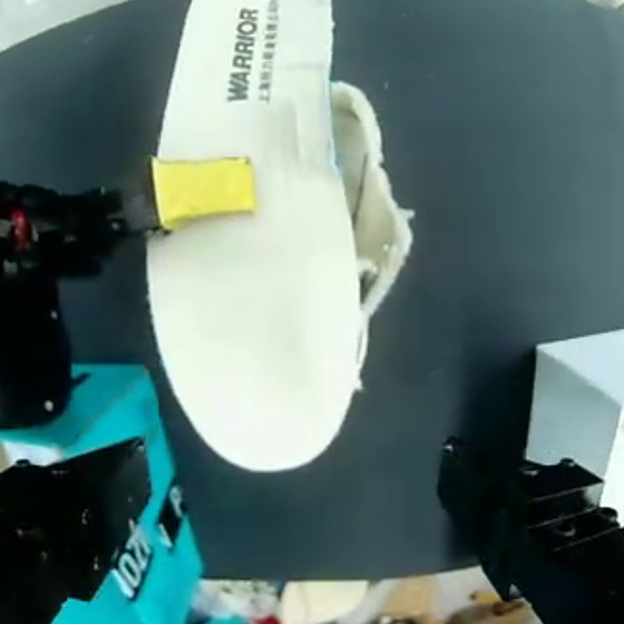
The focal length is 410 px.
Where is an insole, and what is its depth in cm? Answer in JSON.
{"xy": [253, 219], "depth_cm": 15.3}
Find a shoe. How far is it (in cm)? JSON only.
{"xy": [381, 209], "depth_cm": 24.7}
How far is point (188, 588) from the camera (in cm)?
36.9
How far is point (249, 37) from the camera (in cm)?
14.8
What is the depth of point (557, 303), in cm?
33.3
